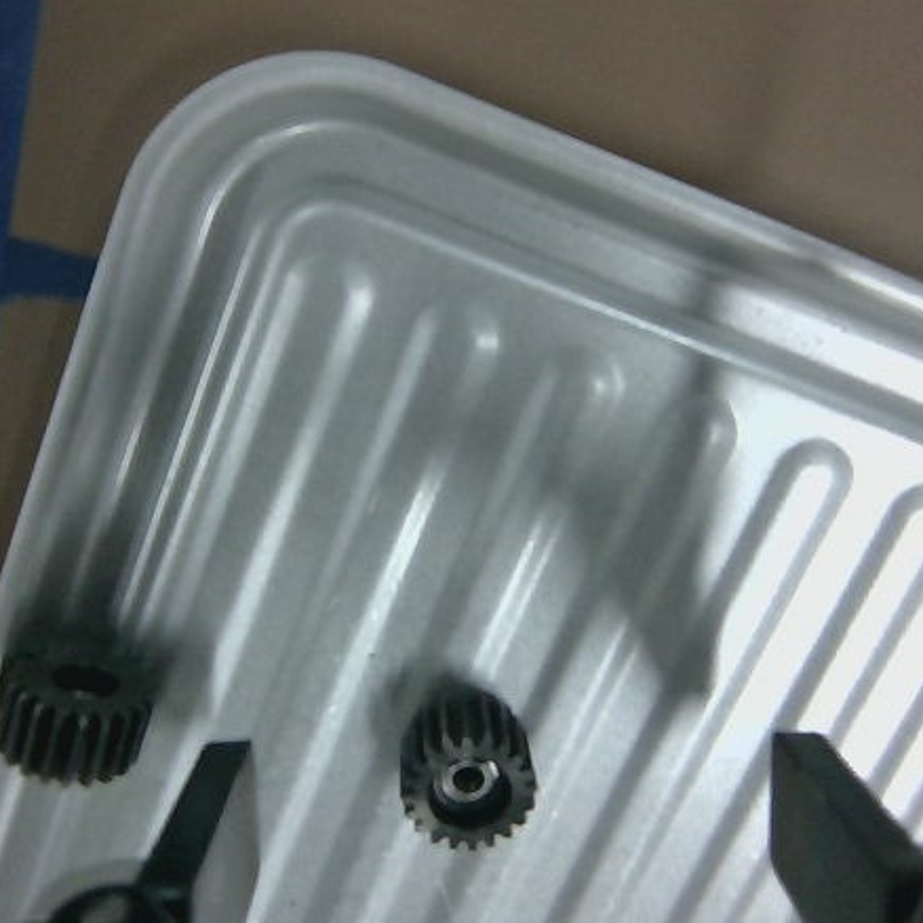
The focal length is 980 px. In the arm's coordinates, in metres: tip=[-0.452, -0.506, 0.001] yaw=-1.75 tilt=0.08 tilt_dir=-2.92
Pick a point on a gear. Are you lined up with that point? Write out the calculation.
Gear: at (466, 774)
Where the gripper would land: (508, 770)
Error right in the image ≈ -0.006 m
Error up in the image ≈ 0.002 m
Image right, in the arm's axes = (cos(yaw), sin(yaw)) = (cos(-1.75), sin(-1.75)) = (-0.178, -0.984)
Image up, in the arm's axes = (-sin(yaw), cos(yaw)) = (0.984, -0.178)
Move = error right * image right + error up * image up = -0.006 * (-0.178, -0.984) + 0.002 * (0.984, -0.178) = (0.003, 0.006) m
Goal = tip + move = (-0.452, -0.506) + (0.003, 0.006) = (-0.449, -0.500) m
Distance to move = sqrt(0.003^2 + 0.006^2) = 0.007 m
Lined up (within 0.02 m)? 0.007 < 0.02, so yes
